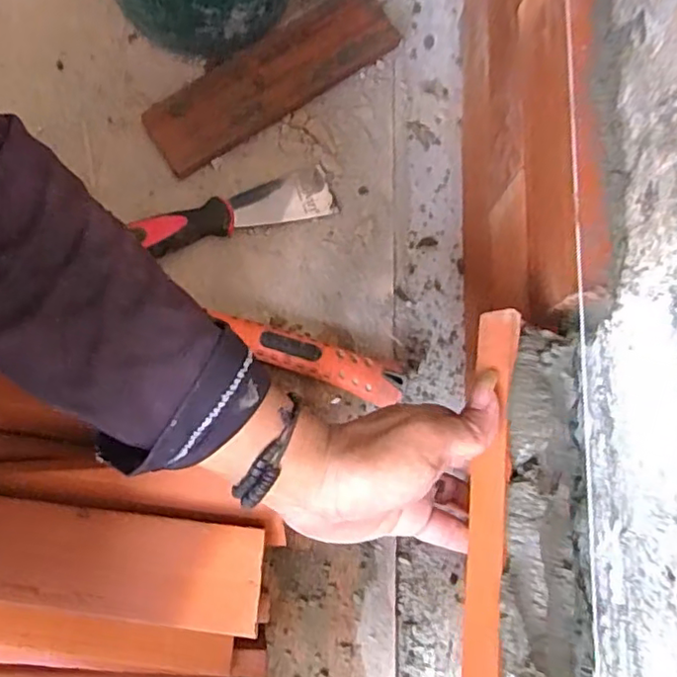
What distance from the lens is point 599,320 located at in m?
0.372

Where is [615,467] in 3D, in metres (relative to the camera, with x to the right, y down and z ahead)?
(0.143, 0.070, 0.349)

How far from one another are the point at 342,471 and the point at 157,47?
46.4cm

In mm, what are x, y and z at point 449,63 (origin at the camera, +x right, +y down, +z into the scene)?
(94, -249, 598)

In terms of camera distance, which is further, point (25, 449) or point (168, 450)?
point (25, 449)

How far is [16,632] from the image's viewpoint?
0.335 metres

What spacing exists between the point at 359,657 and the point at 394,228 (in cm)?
34.2

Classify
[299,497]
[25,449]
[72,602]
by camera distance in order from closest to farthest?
1. [299,497]
2. [72,602]
3. [25,449]

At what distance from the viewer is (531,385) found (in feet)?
1.077

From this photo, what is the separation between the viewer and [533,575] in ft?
0.987

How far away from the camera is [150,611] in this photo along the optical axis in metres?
0.337

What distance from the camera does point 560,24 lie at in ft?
1.303

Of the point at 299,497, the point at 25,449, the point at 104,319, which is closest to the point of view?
the point at 104,319

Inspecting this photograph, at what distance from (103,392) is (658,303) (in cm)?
26.9

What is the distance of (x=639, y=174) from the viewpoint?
345 mm

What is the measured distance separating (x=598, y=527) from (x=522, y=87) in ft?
0.950

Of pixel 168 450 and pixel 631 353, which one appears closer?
pixel 168 450

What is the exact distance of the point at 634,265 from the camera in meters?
0.343

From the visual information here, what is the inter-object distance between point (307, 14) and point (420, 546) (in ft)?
1.528

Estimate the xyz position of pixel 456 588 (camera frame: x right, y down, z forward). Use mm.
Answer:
(84, 189, 467)

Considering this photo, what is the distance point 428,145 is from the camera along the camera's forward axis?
576 mm

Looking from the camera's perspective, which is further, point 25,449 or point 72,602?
point 25,449

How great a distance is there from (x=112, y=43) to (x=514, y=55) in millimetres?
350
